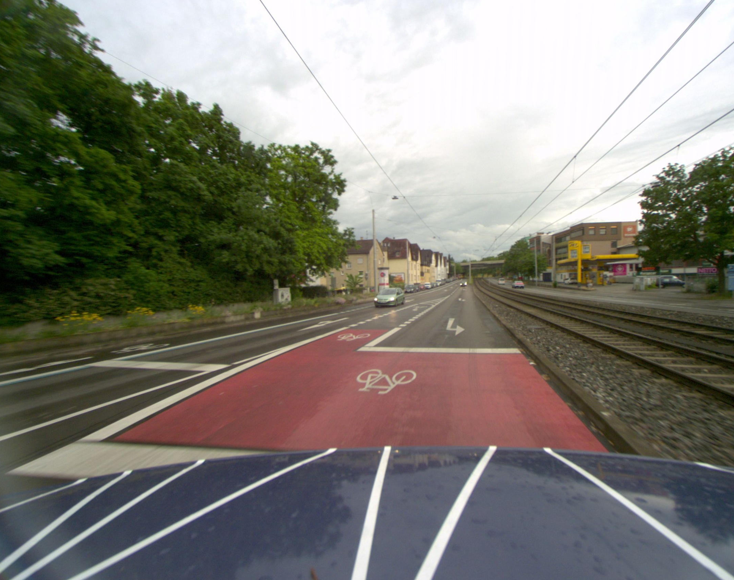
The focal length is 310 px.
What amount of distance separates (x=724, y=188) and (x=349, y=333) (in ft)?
108

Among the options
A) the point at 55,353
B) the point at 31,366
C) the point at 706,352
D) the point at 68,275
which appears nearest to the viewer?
the point at 706,352

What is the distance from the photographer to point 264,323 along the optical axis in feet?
52.2

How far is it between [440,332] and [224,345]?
23.1 feet

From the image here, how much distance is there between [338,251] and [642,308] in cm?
2212

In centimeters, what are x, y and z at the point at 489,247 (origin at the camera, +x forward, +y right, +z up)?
(3706, 1507, 517)

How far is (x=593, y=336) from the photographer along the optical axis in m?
9.83

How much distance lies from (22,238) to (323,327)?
1000 centimetres

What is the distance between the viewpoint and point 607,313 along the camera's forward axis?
15.7 metres

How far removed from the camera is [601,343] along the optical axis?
8.82 metres

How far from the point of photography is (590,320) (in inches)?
518

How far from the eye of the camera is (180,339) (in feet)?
38.0

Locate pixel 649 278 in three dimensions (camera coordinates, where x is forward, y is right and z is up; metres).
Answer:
(44.18, 42.91, 1.72)

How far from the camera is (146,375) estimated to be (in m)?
6.76

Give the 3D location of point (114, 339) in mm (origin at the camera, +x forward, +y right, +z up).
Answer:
(10317, -7825, -1552)

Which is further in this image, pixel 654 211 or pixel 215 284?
pixel 654 211

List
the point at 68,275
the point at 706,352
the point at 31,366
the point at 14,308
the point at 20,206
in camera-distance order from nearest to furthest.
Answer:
1. the point at 706,352
2. the point at 31,366
3. the point at 20,206
4. the point at 14,308
5. the point at 68,275

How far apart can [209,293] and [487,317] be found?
15.1 meters

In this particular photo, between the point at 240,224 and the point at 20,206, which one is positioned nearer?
the point at 20,206

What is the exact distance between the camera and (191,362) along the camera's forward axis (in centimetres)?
792

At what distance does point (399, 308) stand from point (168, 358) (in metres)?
14.8

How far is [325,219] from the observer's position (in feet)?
97.2

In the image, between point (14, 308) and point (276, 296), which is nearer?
point (14, 308)
